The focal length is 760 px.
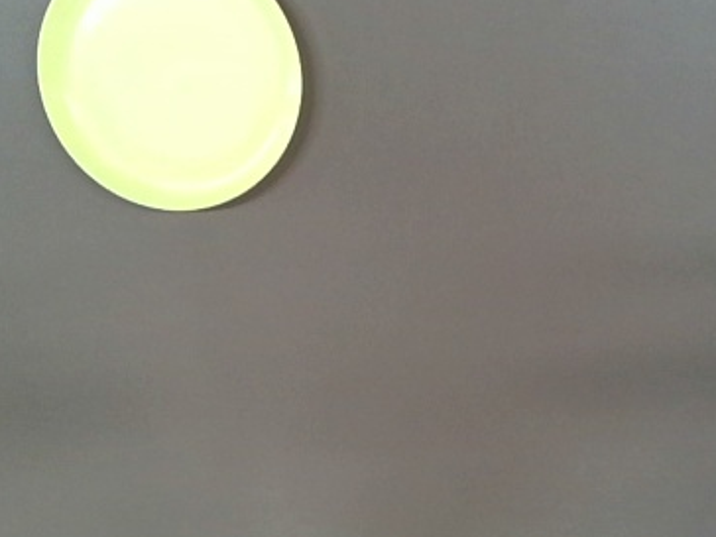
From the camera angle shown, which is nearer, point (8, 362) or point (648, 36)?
point (648, 36)

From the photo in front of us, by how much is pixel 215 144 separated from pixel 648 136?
0.322 metres

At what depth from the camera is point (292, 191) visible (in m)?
0.587

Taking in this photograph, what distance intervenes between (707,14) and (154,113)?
0.406m

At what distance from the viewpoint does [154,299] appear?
0.613 metres

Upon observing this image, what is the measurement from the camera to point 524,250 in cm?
59.0

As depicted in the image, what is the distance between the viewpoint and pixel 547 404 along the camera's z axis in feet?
2.037

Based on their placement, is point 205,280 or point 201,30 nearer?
point 201,30

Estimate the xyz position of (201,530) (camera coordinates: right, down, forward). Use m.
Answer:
(-0.137, 0.231, 0.663)

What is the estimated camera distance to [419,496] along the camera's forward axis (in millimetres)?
647

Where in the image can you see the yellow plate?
[172, 71]

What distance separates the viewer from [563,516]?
0.647 meters

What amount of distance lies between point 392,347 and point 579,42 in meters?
0.270

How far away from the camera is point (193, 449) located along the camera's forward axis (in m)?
0.644

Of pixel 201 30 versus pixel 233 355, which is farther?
pixel 233 355

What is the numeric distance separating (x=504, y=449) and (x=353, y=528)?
151 mm

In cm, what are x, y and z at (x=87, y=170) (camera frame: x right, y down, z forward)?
(-19.8, -7.1, 57.3)

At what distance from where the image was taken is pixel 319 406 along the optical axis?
629 millimetres
